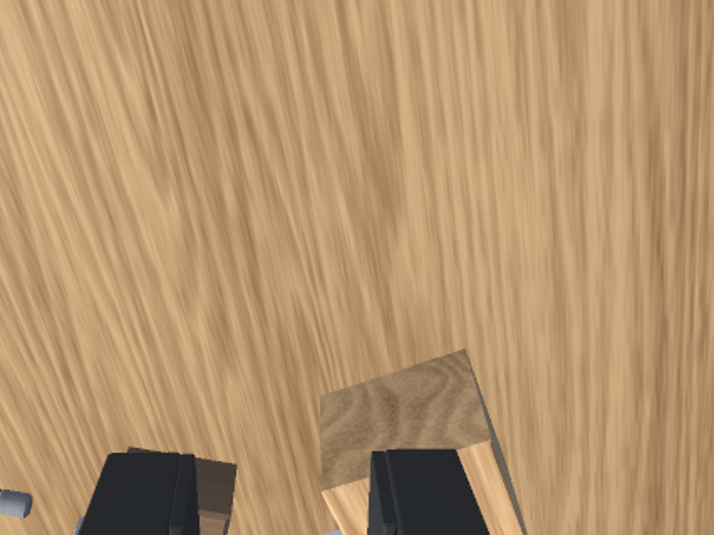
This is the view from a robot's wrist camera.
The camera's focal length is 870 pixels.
[request] how far do the fingers have to go forward to get to the cube at (418, 421)
Answer in inches.
[reply] 4.4
[request] how far do the fingers have to go forward to get to point (592, 255)
Answer in inches.
[reply] 5.4
[request] How far left or right of the fingertips is the cube at (418, 421) in inches? Use signs: + is right.
[reply] +1.4
[request] Looking at the image, does point (592, 255) sit to the right of the end effector? Write 1 for yes and 0 for no.
[reply] 1
